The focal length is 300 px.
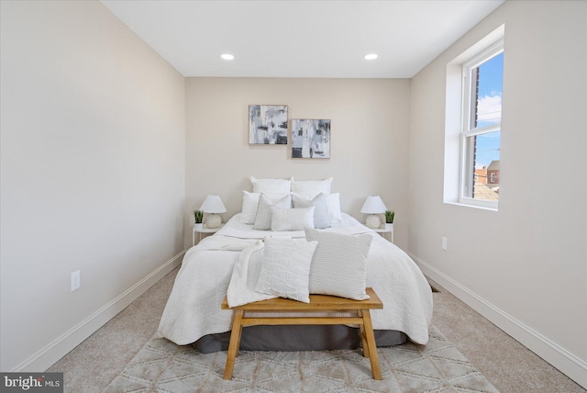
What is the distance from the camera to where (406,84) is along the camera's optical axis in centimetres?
392

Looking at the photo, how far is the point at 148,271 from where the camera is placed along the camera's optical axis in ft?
9.82

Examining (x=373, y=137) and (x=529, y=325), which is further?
(x=373, y=137)

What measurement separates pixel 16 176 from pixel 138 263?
1.45m

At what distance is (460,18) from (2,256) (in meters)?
3.47

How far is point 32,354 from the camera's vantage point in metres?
1.65

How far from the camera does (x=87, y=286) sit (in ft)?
6.90

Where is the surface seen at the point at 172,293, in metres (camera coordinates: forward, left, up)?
(1.86, 0.76, -0.61)

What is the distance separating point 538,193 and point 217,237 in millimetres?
2260

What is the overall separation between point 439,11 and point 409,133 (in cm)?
177

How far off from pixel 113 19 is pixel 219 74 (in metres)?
1.49

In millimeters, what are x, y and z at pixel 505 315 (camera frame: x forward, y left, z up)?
(2164, -1547, -865)

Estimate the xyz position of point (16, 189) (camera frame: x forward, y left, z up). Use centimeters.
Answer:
(156, 145, 4)

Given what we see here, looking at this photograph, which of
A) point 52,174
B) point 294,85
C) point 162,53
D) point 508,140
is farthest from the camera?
point 294,85

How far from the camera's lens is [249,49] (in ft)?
9.97

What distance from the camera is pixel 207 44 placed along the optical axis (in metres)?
2.93

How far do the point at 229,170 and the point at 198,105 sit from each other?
37.1 inches

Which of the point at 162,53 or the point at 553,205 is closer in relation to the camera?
the point at 553,205

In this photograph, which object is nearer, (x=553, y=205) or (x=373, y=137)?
(x=553, y=205)

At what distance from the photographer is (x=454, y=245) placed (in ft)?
9.43

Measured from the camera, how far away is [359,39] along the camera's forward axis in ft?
9.18

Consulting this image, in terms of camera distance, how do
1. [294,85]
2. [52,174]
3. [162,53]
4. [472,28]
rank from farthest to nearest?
1. [294,85]
2. [162,53]
3. [472,28]
4. [52,174]

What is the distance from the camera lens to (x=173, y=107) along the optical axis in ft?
11.7
